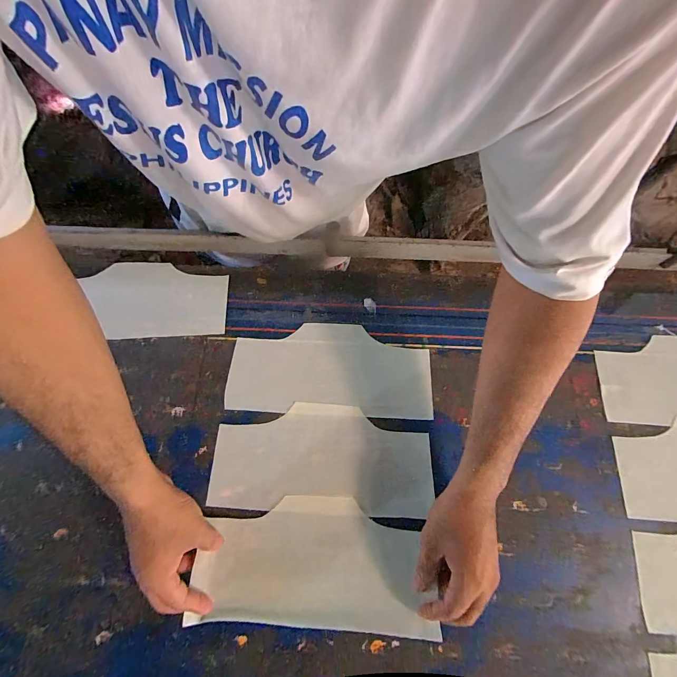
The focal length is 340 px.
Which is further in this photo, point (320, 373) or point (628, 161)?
point (320, 373)

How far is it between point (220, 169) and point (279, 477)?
0.358 meters

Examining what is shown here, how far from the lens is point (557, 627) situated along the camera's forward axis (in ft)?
1.274

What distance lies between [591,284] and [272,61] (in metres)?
0.296

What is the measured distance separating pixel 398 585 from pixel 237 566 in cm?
19.0

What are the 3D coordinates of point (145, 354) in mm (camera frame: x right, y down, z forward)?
(-274, 22, 476)

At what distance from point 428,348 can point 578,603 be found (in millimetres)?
351

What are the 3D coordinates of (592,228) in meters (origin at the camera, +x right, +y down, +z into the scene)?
(0.188, -0.081, 0.248)

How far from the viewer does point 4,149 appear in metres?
0.200

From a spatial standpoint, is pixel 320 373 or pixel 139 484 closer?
pixel 139 484

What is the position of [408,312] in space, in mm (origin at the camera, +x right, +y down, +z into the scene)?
(109, -40, 522)

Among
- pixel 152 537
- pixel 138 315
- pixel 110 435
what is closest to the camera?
pixel 110 435

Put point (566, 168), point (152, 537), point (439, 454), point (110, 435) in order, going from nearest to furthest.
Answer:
point (566, 168) < point (110, 435) < point (152, 537) < point (439, 454)

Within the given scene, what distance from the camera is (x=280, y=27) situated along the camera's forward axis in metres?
0.180

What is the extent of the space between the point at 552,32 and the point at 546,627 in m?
0.551

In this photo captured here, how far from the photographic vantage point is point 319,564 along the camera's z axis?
1.328 ft

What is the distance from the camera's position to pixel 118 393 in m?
0.305

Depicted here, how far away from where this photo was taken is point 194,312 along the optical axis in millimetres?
509

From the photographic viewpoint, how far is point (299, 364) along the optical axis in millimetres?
482

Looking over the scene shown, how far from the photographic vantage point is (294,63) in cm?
19.4

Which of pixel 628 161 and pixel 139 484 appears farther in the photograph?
pixel 139 484

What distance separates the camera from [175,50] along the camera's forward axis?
191 mm

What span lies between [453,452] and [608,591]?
0.764 ft
